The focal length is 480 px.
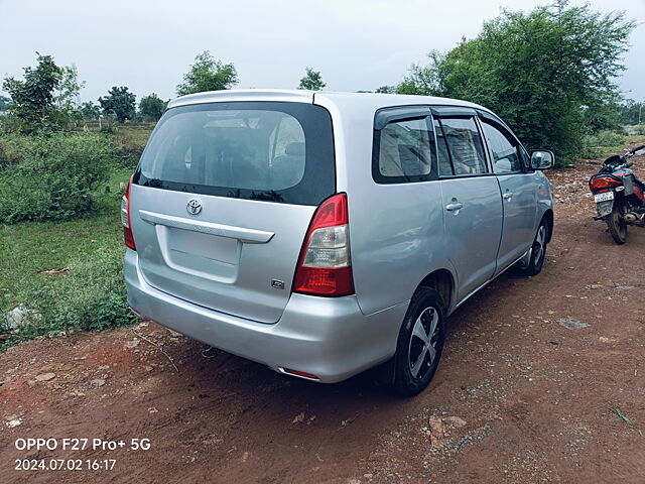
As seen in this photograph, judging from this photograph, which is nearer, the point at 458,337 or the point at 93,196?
the point at 458,337

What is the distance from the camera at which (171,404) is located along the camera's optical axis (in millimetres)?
3008

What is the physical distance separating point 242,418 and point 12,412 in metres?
1.44

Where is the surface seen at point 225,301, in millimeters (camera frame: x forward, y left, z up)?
(2564, 519, -320)

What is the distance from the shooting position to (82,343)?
12.8ft

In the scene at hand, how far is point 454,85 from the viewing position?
15.6 metres

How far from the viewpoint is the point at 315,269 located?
231 cm

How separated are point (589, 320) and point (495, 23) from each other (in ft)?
42.6

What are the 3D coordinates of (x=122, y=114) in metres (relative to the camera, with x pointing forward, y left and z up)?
(42.81, 17.83, 11.36)

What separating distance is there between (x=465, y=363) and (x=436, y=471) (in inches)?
47.9

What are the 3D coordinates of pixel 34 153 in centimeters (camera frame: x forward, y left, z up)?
(1039, 622, 191)

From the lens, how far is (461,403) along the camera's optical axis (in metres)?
3.00

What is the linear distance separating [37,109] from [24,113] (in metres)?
0.39

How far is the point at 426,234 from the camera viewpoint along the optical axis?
2861 millimetres

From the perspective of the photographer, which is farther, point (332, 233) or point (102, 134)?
point (102, 134)

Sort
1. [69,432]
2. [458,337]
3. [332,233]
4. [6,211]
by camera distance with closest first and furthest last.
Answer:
1. [332,233]
2. [69,432]
3. [458,337]
4. [6,211]

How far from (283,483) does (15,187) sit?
10.6 m

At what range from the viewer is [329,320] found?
7.53 feet

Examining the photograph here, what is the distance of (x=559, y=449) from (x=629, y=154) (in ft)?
18.4

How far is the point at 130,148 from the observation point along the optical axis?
20.5m

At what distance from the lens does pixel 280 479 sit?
7.81 feet

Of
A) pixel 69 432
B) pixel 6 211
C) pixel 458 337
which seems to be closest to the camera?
pixel 69 432

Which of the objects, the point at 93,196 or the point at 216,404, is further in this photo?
the point at 93,196
